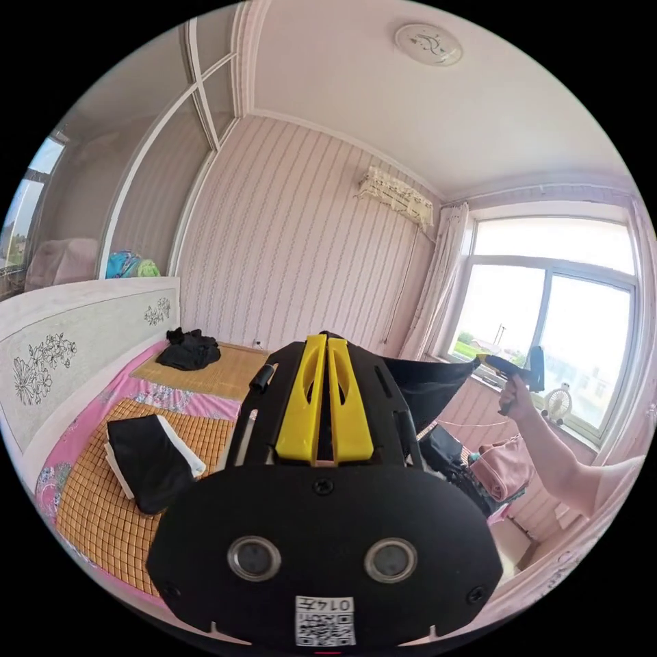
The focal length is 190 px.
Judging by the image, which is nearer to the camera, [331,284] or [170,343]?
[170,343]

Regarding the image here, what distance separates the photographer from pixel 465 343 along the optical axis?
71.06 inches

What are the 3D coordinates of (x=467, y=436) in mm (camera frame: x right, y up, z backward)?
(1262, -952, -1378)

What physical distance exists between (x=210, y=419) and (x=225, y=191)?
5.924 feet

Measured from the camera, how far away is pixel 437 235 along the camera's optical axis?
196.0 cm

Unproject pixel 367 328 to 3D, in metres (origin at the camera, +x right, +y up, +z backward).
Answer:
(0.391, 0.066, -2.106)

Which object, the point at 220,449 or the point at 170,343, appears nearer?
the point at 220,449

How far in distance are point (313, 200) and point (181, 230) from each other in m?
1.241

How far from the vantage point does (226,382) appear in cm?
107.6

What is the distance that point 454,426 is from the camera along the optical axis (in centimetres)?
151.1

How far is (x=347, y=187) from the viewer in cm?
159.6

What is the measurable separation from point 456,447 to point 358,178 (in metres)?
2.377

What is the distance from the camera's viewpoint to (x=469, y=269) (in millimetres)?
1801

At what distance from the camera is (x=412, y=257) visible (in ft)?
6.611

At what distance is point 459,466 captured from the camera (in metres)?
0.668

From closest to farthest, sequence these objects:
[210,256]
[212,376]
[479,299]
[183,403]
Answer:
[183,403] < [212,376] < [210,256] < [479,299]

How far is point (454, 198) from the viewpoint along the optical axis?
5.747 feet

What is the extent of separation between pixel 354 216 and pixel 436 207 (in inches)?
48.18

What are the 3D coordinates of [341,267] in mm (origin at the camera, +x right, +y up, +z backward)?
(99, 659, -1831)

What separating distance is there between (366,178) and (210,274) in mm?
1704

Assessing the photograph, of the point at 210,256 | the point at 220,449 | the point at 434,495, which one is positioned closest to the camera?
the point at 434,495

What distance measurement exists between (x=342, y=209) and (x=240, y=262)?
3.593 feet

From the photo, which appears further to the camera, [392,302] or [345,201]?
[392,302]
